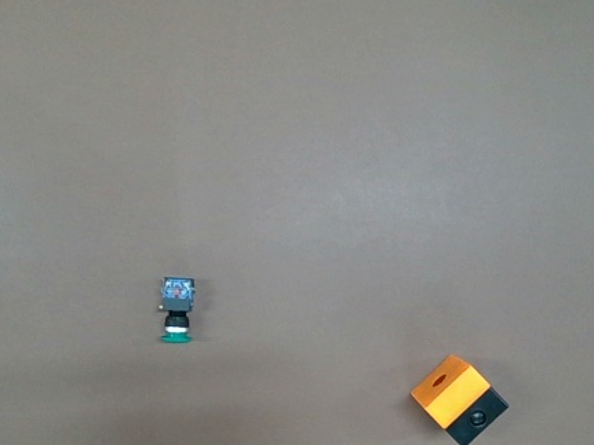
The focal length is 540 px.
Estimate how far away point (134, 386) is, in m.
0.673
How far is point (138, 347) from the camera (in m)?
0.670
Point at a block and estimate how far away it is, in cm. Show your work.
Location: (455, 394)
Opposite edges: (433, 371), (485, 427)
Apparent size = sqrt((485 - 433)**2 + (427 - 371)**2) = 76 px
True size ~ 8.9 cm
Depth = focal length * true size / apparent size = 540 * 8.9 / 76 = 63.2 cm
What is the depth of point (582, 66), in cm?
63.8
